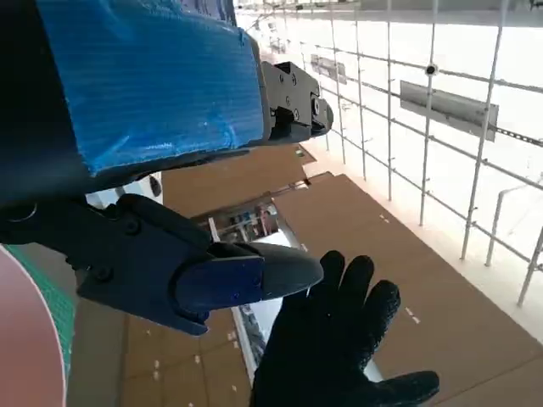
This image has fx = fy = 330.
Q: In this image, is the point at (27,281) over 0.5ft away from the camera?
A: yes
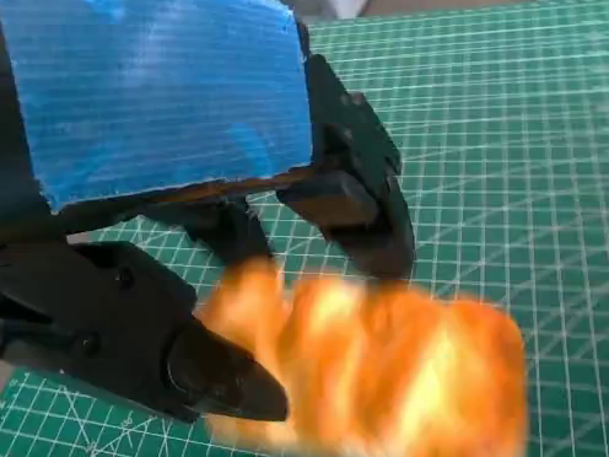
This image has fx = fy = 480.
Q: In this image, is the point at (435,50) over 0.56ft away from the camera?
A: yes
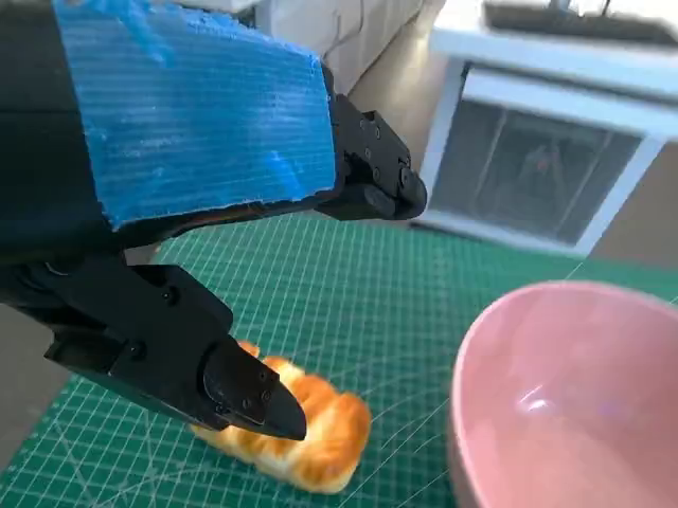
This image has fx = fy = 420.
Q: In this image, is the point at (568,431) over 0.4ft away from the camera?
A: yes
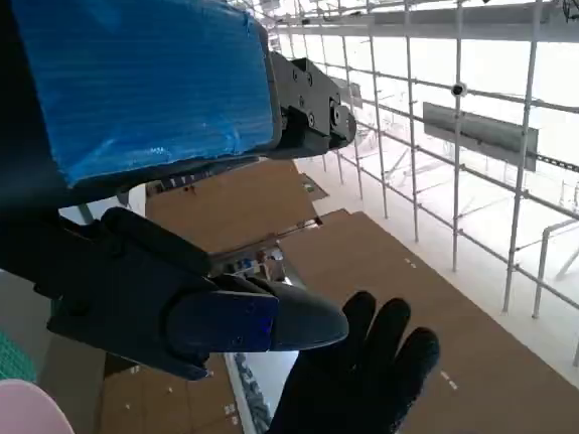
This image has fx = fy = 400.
Q: In this image, is the point at (203,401) over 5ft away from the camera?
A: yes
